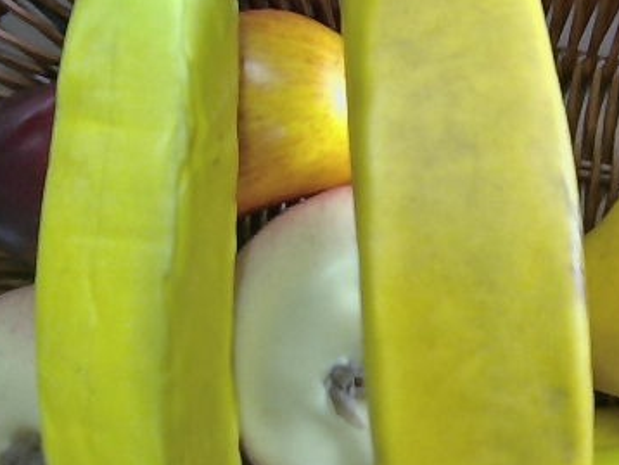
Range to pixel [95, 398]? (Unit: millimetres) ~167 millimetres
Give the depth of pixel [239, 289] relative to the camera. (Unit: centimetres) ~18.7 centimetres
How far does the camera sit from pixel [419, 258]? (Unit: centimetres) ~11.0 centimetres
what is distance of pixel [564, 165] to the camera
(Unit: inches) ~4.2 inches
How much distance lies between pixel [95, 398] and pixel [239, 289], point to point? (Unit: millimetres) ~38 millimetres
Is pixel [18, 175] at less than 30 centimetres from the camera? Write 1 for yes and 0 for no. 1
